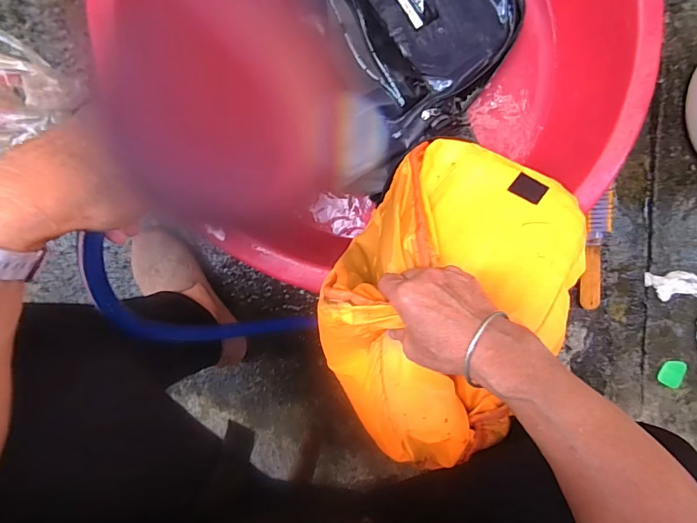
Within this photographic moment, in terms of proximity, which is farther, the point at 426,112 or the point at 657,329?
the point at 657,329

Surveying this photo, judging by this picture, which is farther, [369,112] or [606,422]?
[369,112]

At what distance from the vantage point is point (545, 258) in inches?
17.41

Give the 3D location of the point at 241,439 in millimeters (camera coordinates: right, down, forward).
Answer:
(-108, 184, 454)

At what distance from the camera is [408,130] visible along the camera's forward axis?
60.7cm

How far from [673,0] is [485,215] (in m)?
0.550

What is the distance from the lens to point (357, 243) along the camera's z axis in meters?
0.511

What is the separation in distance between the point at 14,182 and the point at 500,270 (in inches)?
15.91

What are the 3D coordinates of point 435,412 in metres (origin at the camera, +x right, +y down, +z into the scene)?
(0.089, 0.152, 0.421)

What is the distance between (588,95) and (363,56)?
1.100ft

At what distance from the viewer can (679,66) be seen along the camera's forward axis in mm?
628

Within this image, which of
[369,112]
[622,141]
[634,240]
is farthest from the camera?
[634,240]

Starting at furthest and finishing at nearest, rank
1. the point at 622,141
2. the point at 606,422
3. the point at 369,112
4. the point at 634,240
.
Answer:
the point at 634,240
the point at 369,112
the point at 622,141
the point at 606,422

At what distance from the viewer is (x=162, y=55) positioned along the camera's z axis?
1.830ft

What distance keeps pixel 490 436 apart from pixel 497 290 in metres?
0.153

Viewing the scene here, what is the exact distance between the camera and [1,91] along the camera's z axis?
2.231ft

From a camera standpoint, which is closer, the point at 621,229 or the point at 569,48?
the point at 569,48

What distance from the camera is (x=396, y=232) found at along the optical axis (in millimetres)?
446

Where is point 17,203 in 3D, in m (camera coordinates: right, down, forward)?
(-0.166, -0.029, 0.233)

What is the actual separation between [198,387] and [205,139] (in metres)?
0.394

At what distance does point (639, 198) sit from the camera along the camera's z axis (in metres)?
0.669

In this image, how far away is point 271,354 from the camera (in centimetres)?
71.0

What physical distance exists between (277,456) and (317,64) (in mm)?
617
